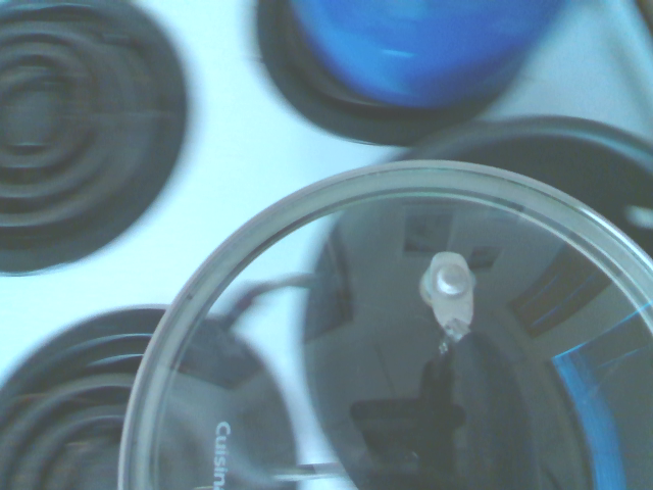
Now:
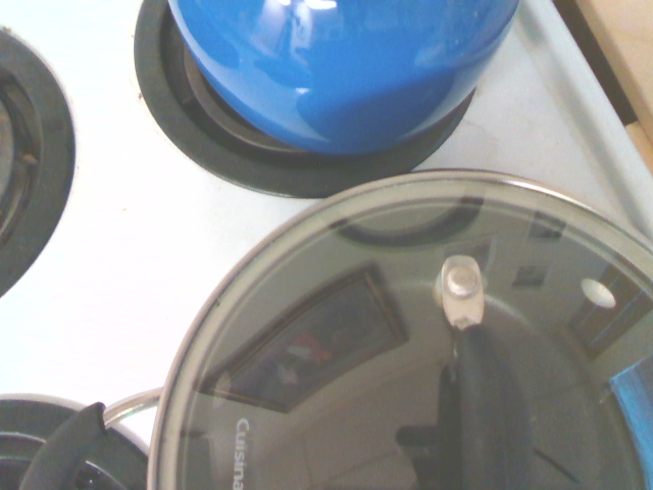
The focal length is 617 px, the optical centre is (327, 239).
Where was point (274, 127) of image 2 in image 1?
[370, 84]
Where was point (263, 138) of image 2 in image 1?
[354, 94]
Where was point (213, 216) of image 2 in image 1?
[313, 160]
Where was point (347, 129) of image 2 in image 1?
[430, 85]
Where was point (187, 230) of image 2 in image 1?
[292, 171]
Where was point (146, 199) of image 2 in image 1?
[259, 146]
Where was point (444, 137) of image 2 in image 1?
[507, 91]
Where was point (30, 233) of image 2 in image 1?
[169, 173]
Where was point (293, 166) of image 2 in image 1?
[378, 118]
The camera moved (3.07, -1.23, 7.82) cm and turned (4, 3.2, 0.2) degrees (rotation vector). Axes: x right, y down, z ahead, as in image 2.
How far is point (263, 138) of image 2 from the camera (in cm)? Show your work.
Match in image 1: (354, 94)
Lens distortion: small
Corrected for the turn = (354, 94) rotated by (-4, -3.2, -0.2) degrees = (319, 139)
Parallax in x = 319 - 263 = 56 px
Pixels from centre = 319 - 327 = -8 px
Depth = (focal length * move right - pixels from centre * move ahead) / parallax = (617 * 3.07 - (-8) * 7.82) / 56 = (1894.19 - (-62.56)) / 56 = 1956.75 / 56 = 34.9 cm
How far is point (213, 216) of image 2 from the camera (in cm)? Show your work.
Match in image 1: (313, 160)
Lens distortion: small
Corrected for the turn = (313, 160) rotated by (-4, -3.2, -0.2) degrees = (278, 203)
Parallax in x = 278 - 213 = 65 px
Pixels from centre = 278 - 327 = -49 px
Depth = (focal length * move right - pixels from centre * move ahead) / parallax = (617 * 3.07 - (-49) * 7.82) / 65 = (1894.19 - (-383.18)) / 65 = 2277.37 / 65 = 35.0 cm
